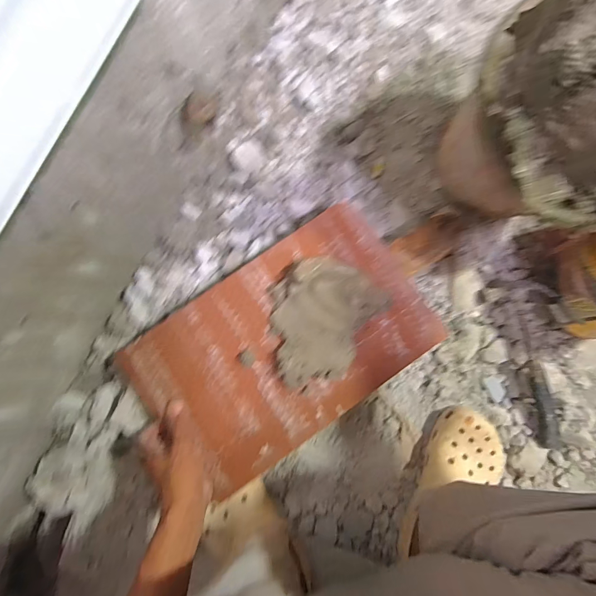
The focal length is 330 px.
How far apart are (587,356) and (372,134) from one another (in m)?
0.523

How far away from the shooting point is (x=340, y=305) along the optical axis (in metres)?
0.458

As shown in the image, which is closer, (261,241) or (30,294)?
(30,294)

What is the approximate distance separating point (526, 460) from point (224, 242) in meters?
0.602

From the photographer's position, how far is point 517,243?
1.878 feet

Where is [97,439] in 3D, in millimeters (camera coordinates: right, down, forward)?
(-308, 218, 508)

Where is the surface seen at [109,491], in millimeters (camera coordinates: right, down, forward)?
(-287, 294, 503)

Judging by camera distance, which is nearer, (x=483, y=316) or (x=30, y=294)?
(x=30, y=294)

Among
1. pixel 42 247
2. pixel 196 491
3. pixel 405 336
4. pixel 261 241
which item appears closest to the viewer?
pixel 42 247

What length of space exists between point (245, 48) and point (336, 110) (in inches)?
6.75

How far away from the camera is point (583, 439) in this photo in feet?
1.709

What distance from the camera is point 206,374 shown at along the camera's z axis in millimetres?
460

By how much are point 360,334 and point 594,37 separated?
34.8 cm

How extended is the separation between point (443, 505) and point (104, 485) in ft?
1.628

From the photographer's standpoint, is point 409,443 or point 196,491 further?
point 409,443

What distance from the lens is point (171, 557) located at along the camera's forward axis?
1.150ft

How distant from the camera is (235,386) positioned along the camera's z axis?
1.515 ft

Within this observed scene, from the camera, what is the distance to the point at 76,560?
51.0 centimetres

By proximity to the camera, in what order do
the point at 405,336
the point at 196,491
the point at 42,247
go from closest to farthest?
the point at 42,247, the point at 196,491, the point at 405,336

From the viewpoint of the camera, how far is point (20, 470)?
1.568ft

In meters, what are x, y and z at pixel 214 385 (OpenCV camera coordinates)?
(-0.117, 0.121, 0.460)

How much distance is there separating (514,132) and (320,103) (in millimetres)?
325

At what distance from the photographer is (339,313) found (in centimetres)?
45.8
